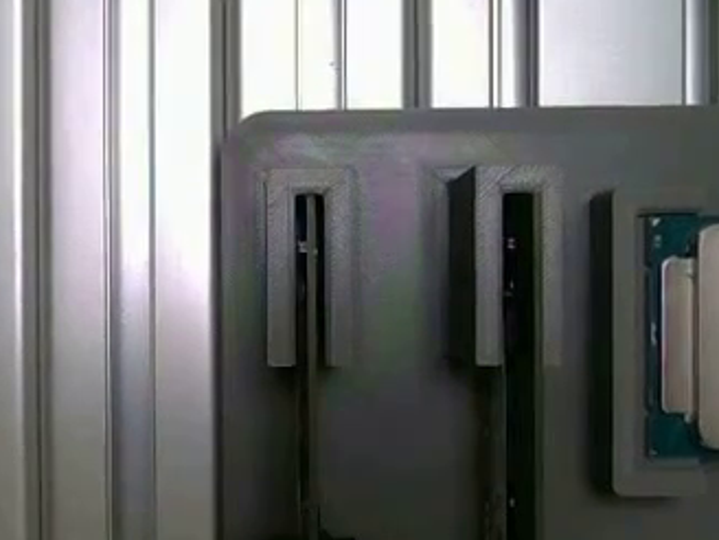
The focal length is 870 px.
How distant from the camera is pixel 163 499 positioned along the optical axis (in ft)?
0.573

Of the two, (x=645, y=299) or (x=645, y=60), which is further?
(x=645, y=60)

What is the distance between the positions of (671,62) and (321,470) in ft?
0.363

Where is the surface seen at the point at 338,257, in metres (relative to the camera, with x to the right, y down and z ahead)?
(-0.004, -0.002, 0.151)

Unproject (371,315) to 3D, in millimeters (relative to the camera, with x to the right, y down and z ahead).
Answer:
(2, 9, 174)

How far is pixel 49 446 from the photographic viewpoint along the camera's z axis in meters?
0.174

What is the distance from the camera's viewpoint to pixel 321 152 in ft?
0.572

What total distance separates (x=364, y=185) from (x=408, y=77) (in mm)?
27

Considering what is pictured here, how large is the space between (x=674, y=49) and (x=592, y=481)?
0.090m

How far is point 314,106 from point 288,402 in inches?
2.44

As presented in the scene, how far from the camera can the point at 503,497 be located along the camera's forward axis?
0.534 feet

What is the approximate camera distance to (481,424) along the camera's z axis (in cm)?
17.5

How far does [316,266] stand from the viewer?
5.97 inches

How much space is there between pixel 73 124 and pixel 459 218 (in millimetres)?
82

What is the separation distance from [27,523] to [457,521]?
0.292ft

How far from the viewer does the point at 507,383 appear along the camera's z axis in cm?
16.0

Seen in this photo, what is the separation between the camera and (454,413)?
17.5 centimetres

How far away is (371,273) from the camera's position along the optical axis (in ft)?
0.573

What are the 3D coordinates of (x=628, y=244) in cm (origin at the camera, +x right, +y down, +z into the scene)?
(4.9, -0.4, 16.9)
